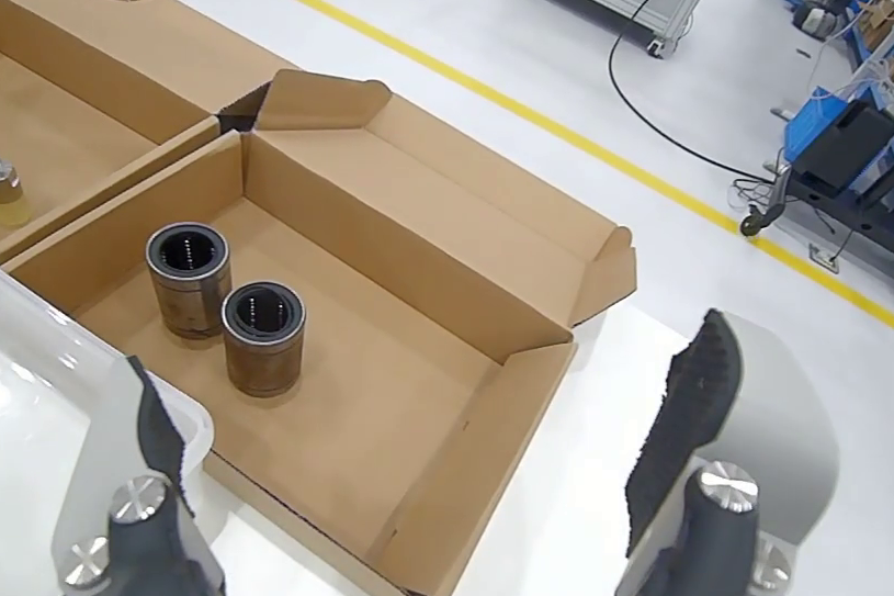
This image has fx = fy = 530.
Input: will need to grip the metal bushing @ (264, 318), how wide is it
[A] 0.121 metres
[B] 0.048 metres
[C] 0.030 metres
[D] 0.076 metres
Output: [B] 0.048 metres
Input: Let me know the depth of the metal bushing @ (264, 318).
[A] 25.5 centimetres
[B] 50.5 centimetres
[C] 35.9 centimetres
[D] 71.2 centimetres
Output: [C] 35.9 centimetres
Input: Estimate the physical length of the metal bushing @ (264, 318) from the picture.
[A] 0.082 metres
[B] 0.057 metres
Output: [A] 0.082 metres
